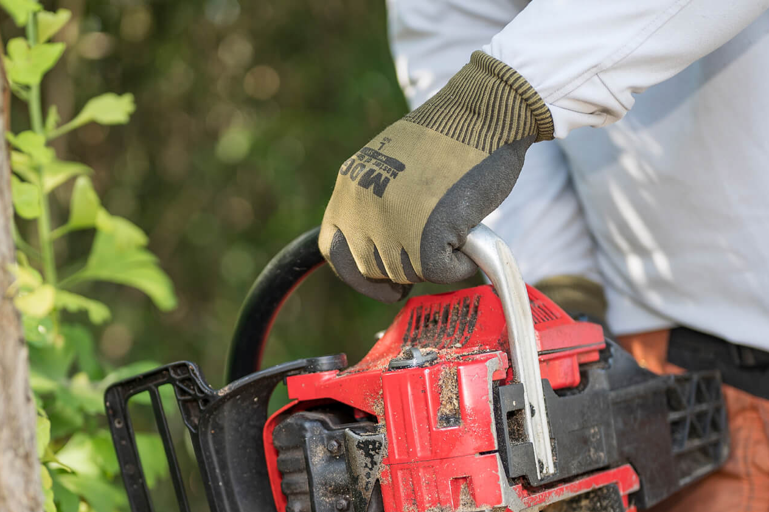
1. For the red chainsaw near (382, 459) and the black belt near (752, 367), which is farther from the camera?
the black belt
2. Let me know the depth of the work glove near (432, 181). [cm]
72.4 centimeters
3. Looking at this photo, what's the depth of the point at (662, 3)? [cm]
69.6 centimeters
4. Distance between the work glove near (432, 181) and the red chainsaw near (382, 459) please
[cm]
18.2 centimeters
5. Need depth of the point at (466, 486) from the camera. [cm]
68.3 centimeters
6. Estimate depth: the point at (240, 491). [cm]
77.3 centimeters
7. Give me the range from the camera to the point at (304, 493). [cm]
74.1 centimeters
